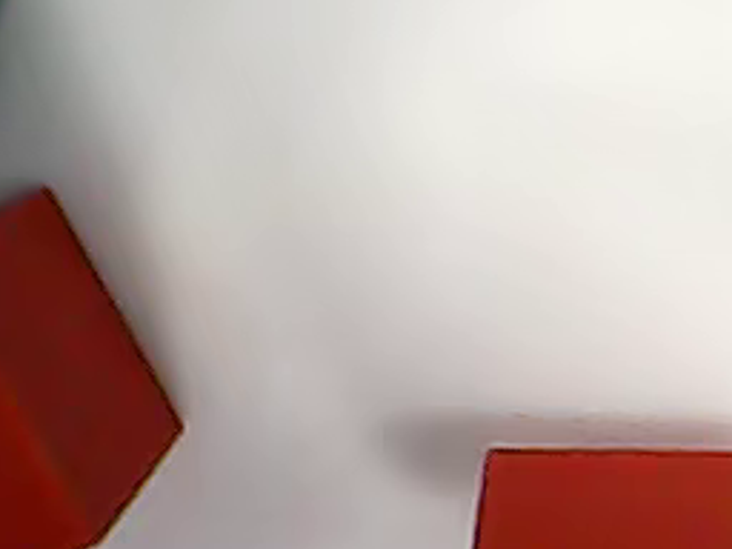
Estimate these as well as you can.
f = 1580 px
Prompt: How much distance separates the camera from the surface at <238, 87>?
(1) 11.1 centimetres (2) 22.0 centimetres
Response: 1

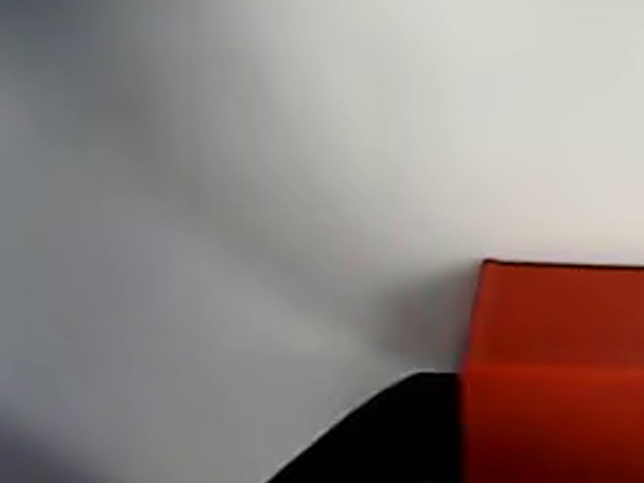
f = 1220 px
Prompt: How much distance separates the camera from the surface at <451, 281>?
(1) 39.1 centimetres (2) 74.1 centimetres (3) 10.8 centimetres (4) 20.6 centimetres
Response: 3

